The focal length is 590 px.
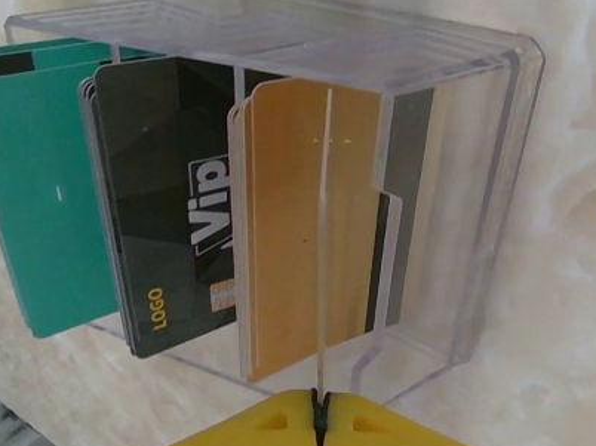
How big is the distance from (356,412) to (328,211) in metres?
0.073

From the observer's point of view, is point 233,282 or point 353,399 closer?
point 353,399

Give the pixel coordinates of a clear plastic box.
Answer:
(454, 148)

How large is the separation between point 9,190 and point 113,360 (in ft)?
0.734

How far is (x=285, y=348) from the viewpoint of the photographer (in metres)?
0.169

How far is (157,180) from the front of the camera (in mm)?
149

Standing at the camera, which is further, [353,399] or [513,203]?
[513,203]

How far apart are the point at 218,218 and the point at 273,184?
0.034 meters

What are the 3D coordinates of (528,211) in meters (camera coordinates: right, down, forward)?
(0.062, -0.003, 0.155)

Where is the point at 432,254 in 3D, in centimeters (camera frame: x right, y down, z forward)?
(4.2, 1.0, 18.0)

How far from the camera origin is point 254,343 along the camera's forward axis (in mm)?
161

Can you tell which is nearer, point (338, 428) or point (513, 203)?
point (338, 428)

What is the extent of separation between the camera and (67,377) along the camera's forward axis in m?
0.418

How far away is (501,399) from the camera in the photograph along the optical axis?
0.623ft

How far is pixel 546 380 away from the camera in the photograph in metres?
0.176

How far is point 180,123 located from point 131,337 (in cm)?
6.8

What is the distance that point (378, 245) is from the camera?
6.64 inches

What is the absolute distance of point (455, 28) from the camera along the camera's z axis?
14.4 cm
